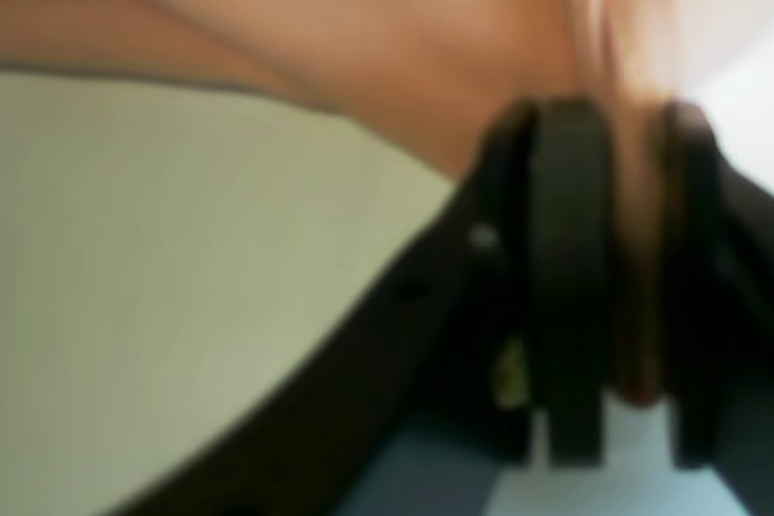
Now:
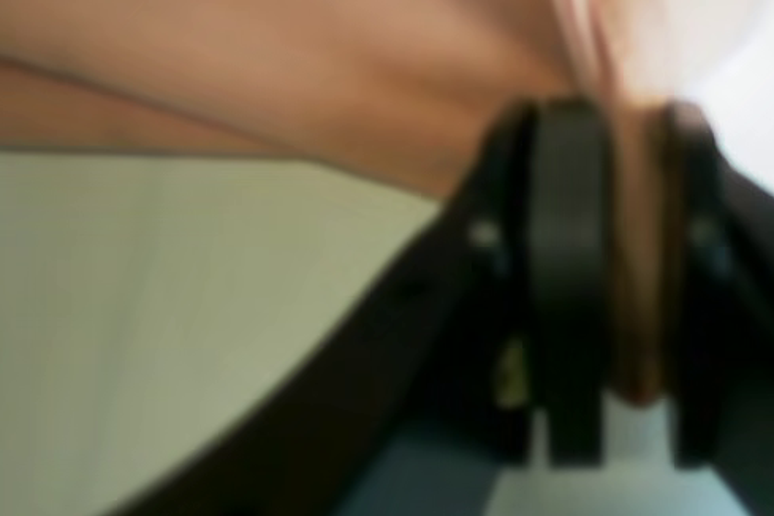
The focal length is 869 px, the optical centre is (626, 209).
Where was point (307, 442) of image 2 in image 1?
on the gripper
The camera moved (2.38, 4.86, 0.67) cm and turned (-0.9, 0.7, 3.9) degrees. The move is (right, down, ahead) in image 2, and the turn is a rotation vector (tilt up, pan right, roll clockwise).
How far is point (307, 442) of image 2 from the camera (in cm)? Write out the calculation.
In image 1: it moves with the camera, so can't triangulate
Depth by eye ≈ 6.5 cm
